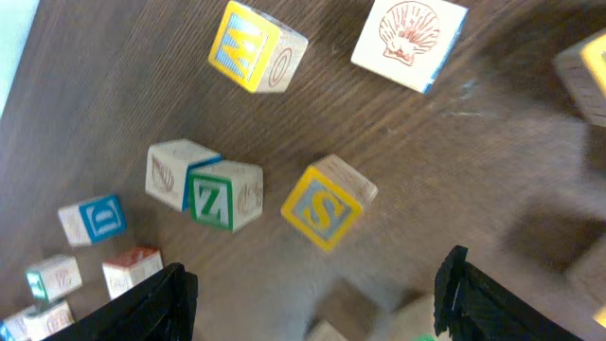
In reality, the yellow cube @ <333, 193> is 3 centimeters wide.
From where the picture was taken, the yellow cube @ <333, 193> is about 14 centimeters away.
